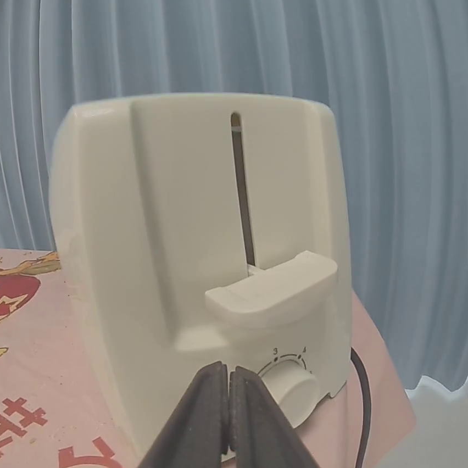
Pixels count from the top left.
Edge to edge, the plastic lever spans 2 centimeters.
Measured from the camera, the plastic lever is 10 centimeters away.
